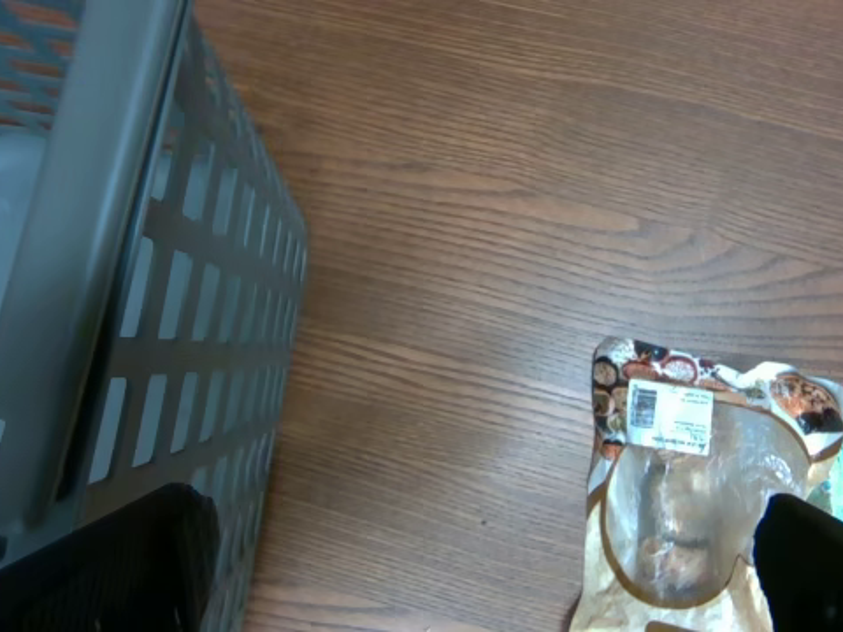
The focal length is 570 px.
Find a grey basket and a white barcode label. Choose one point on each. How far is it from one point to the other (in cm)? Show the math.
Grey basket: at (115, 248), depth ≈ 10.9 cm
White barcode label: at (668, 409), depth ≈ 34.0 cm
Difference across the image ≈ 19.4 cm
Depth difference = 34.0 − 10.9 = 23.1 cm
Total distance = √(difference across the image² + depth difference²) = √(19.4² + 23.1²) = 30.2 cm
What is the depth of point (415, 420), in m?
0.372
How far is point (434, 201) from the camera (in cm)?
38.4
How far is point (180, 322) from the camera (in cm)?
16.4
